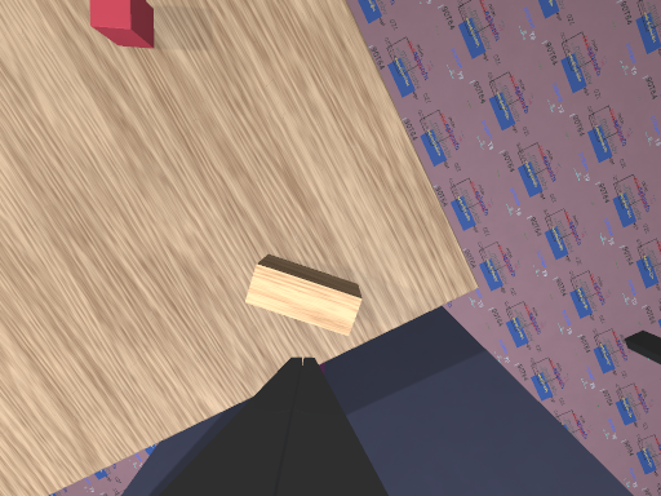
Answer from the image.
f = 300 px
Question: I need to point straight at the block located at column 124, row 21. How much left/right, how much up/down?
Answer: Left: 14.8 cm and up: 20.4 cm.

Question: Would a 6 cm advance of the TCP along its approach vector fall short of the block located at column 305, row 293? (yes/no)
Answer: Yes.

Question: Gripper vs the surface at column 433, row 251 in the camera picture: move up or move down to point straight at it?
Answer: Up.

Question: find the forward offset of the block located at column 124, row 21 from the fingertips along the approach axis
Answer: About 14.7 cm.

